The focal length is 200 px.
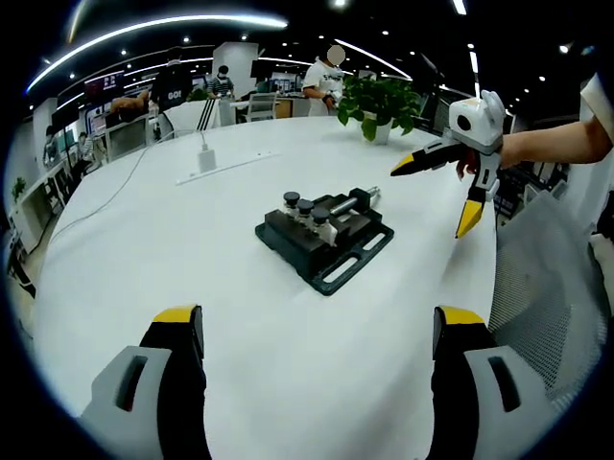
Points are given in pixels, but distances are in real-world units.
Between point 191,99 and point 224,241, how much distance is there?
3.339 metres

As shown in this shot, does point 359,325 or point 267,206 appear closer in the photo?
point 359,325

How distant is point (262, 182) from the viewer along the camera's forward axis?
39.1cm

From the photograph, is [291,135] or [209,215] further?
[291,135]

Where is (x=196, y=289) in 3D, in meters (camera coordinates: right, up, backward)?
(-0.125, -0.070, -0.182)

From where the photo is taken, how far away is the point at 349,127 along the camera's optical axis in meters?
1.026

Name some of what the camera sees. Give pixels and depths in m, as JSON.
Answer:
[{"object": "plant", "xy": [378, 100], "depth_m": 0.623}]

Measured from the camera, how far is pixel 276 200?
33.7cm

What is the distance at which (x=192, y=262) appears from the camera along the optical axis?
21.2 centimetres

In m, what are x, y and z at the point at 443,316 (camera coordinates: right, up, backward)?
(0.070, -0.050, -0.085)

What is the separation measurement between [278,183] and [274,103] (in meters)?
3.263

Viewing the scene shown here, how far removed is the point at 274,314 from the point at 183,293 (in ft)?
0.336

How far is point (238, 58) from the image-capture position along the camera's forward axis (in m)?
3.649

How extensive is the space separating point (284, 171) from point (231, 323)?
0.354m

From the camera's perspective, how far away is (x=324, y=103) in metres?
1.614

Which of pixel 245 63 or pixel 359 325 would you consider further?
pixel 245 63

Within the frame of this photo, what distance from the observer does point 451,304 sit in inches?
7.35

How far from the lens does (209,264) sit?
0.700ft
